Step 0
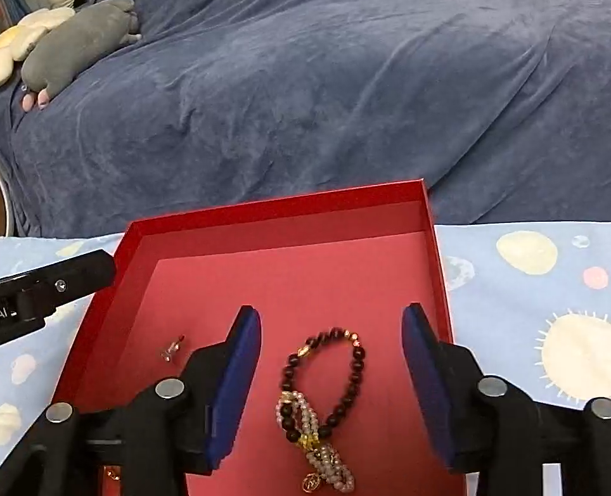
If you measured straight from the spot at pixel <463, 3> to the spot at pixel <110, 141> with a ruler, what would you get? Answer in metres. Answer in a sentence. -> They're about 0.84m apart.
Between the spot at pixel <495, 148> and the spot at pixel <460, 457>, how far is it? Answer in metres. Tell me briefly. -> 0.66m or so.
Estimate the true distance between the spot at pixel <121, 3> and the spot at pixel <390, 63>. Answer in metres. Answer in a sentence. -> It's about 0.97m.
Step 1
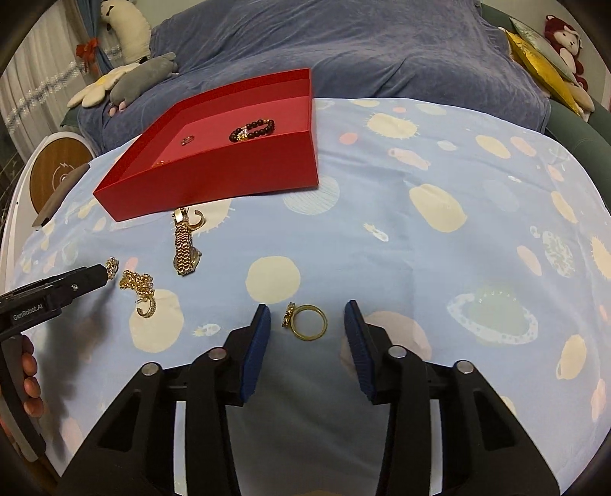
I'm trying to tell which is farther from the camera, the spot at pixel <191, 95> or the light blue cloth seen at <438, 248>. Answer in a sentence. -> The spot at pixel <191, 95> is further.
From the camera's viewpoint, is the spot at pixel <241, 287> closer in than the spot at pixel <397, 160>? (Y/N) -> Y
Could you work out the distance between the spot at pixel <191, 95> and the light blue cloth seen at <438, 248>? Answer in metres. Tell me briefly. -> Looks like 0.95m.
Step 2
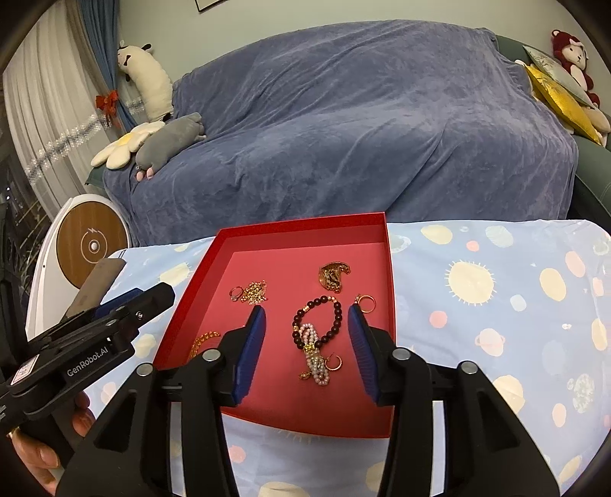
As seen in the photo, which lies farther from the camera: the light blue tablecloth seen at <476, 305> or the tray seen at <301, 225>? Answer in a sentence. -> The tray is deeper.
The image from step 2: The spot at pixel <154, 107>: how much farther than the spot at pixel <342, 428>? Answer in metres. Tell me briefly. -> By about 1.07m.
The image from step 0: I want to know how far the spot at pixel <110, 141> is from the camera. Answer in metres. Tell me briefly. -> 0.81m from the camera.
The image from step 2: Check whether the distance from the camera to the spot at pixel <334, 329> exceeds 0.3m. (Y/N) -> N
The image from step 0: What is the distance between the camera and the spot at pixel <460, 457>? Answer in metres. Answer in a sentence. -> That's 0.07m.
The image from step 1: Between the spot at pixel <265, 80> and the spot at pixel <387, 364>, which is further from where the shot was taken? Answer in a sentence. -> The spot at pixel <265, 80>, it's more distant.
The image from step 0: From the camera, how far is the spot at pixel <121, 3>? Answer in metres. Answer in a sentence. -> The depth is 0.98m.
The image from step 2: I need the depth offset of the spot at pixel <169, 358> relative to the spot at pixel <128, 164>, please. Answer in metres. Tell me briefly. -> About -0.72m.
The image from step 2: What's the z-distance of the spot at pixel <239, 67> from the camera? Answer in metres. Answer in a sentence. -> Its depth is about 1.02m.
